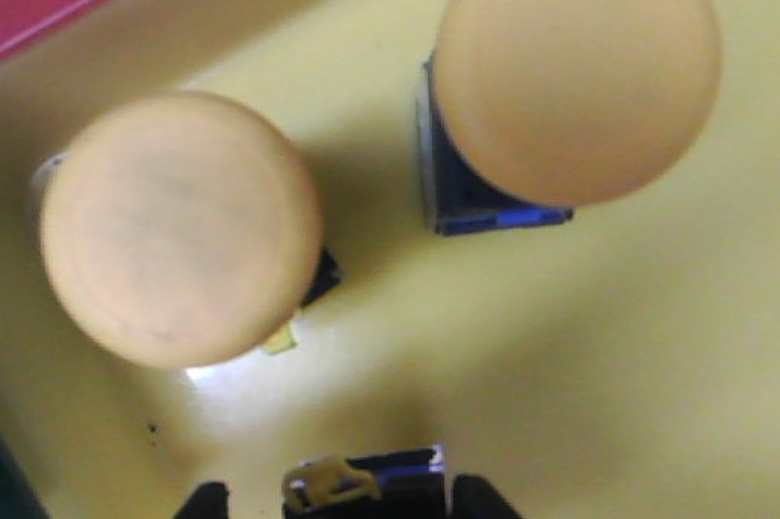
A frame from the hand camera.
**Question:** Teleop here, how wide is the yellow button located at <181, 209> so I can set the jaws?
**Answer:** ~3.9 cm

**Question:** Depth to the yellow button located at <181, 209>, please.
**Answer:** ~10.4 cm

